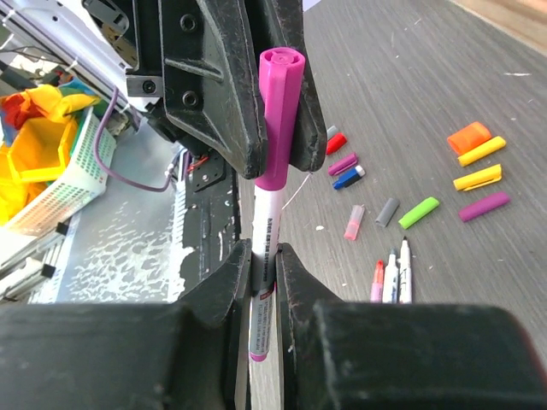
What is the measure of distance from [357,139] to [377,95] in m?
0.074

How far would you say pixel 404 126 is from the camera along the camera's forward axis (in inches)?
15.98

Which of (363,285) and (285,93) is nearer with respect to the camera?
(285,93)

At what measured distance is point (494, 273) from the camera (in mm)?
281

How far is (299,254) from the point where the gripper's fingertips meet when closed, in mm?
259

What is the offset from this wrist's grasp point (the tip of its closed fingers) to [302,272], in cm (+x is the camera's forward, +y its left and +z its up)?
(-4.6, -1.2, -0.2)

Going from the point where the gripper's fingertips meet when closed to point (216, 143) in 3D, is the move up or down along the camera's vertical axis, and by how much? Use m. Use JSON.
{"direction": "up", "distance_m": 0.042}

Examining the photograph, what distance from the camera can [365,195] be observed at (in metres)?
0.391

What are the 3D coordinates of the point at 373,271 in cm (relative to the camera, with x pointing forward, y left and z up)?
(34.2, -10.7, -6.4)

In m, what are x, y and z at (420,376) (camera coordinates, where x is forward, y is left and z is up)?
(0.030, -0.014, -0.015)

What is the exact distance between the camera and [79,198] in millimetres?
784

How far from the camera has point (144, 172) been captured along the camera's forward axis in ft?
2.401

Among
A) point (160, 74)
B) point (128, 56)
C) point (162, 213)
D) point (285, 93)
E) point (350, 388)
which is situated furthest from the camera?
point (162, 213)

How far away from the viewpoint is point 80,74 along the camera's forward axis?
763mm

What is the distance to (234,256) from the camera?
0.399ft

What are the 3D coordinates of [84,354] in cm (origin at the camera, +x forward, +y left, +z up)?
(3.1, 1.7, -1.4)

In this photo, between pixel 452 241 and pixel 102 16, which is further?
pixel 452 241

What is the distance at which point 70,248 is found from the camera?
75.8cm

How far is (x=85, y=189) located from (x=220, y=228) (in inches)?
17.34

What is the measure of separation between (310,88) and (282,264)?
5.7 cm

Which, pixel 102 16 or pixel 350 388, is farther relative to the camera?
pixel 102 16

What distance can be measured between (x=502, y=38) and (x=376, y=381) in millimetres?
493

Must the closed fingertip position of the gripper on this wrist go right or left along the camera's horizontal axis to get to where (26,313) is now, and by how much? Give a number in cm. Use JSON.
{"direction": "left", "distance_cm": 2.2}

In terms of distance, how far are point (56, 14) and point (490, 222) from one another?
2.623 feet

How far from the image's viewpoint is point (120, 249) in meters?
0.632

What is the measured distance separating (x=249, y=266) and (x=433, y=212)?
0.280 m

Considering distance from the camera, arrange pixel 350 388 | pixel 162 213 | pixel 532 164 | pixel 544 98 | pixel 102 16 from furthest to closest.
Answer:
pixel 162 213, pixel 544 98, pixel 532 164, pixel 102 16, pixel 350 388
